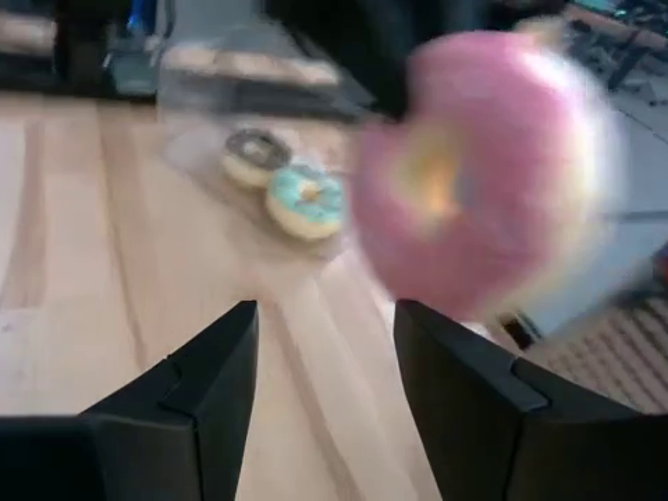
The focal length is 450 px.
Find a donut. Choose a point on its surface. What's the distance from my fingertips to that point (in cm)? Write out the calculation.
Where the fingertips would meet: at (339, 325), depth ≈ 10.9 cm
Donut: at (484, 183), depth ≈ 11.2 cm
Ahead = object depth − fingertip depth = 11.2 − 10.9 = 0.3 cm
Right of the fingertips ≈ 3.7 cm
Down from the fingertips ≈ -3.5 cm
Straight-line distance = √(ahead² + right² + down²) = √(0.3² + 3.7² + (-3.5)²) = 5.1 cm
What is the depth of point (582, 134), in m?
0.102
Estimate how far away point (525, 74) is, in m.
0.107
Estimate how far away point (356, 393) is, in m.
0.354
